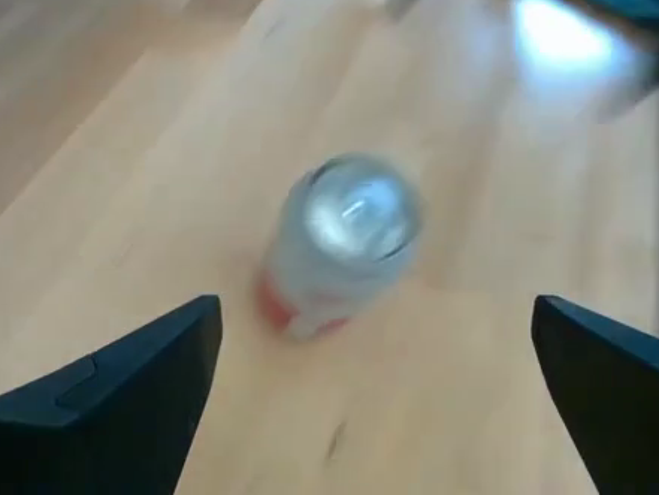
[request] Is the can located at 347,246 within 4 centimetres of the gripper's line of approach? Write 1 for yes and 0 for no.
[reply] 1
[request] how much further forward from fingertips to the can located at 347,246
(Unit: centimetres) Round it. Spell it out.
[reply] Eleven centimetres.
